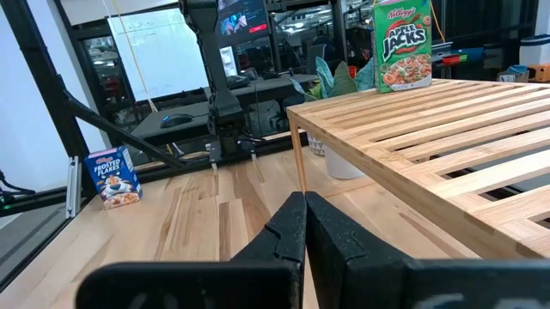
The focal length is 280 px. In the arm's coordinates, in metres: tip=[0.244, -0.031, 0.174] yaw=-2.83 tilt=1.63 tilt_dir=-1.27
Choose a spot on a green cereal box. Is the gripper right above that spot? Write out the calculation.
Green cereal box: at (401, 33)
Spot straight below the gripper: below the picture
Gap right in the picture ≈ 0.172 m
Gap up in the picture ≈ 0.323 m
Picture right, in the arm's axes = (cos(yaw), sin(yaw)) = (cos(-2.83), sin(-2.83)) = (-0.952, -0.307)
Picture up, in the arm's axes = (-sin(yaw), cos(yaw)) = (0.307, -0.952)
Move = gap right × picture right + gap up × picture up = 0.172 × (-0.952, -0.307) + 0.323 × (0.307, -0.952) = (-0.065, -0.360) m
New position = tip + move = (0.244, -0.031) + (-0.065, -0.360) = (0.179, -0.391) m
Distance to move = √((-0.065)² + (-0.360)²) = 0.366 m
Lined up (within 0.02 m)? 0.366 ≥ 0.02, so no
